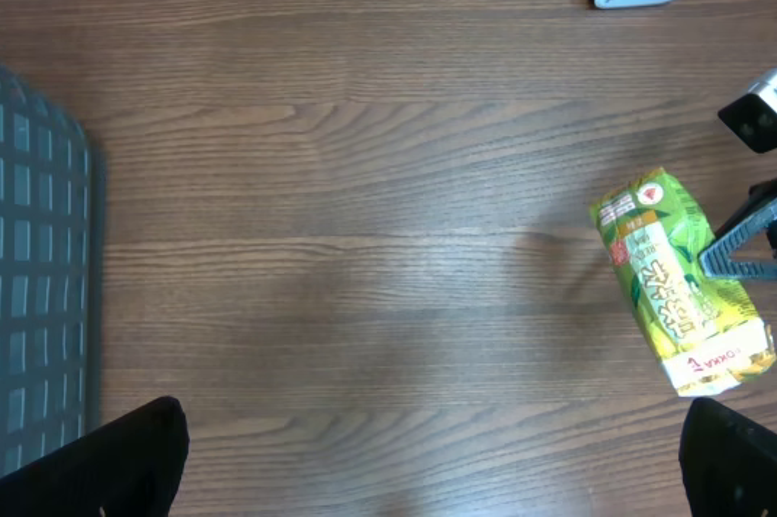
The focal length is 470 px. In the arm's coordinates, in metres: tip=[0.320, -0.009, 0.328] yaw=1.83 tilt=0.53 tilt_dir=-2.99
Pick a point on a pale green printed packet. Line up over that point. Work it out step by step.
Pale green printed packet: pixel (705, 329)
Spot straight below the gripper: (399, 320)
Error right in the picture ≈ 0.168 m
Error up in the picture ≈ 0.006 m
Picture right, in the arm's axes = (cos(yaw), sin(yaw)) = (cos(1.83), sin(1.83)) = (-0.256, 0.967)
Picture up, in the arm's axes = (-sin(yaw), cos(yaw)) = (-0.967, -0.256)
Move = error right * picture right + error up * picture up = 0.168 * (-0.256, 0.967) + 0.006 * (-0.967, -0.256) = (-0.049, 0.161) m
Target = tip + move = (0.320, -0.009) + (-0.049, 0.161) = (0.271, 0.152) m
Length of the move = sqrt((-0.049)^2 + 0.161^2) = 0.168 m
Lined up before moving (within 0.02 m)? 0.168 >= 0.02, so no
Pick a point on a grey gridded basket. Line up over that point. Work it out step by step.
Grey gridded basket: pixel (32, 171)
Spot straight below the gripper: (399, 320)
Error right in the picture ≈ -0.261 m
Error up in the picture ≈ 0.107 m
Picture right, in the arm's axes = (cos(yaw), sin(yaw)) = (cos(1.83), sin(1.83)) = (-0.256, 0.967)
Picture up, in the arm's axes = (-sin(yaw), cos(yaw)) = (-0.967, -0.256)
Move = error right * picture right + error up * picture up = -0.261 * (-0.256, 0.967) + 0.107 * (-0.967, -0.256) = (-0.037, -0.280) m
Target = tip + move = (0.320, -0.009) + (-0.037, -0.280) = (0.283, -0.289) m
Length of the move = sqrt((-0.037)^2 + (-0.280)^2) = 0.282 m
Lined up before moving (within 0.02 m)? 0.282 >= 0.02, so no
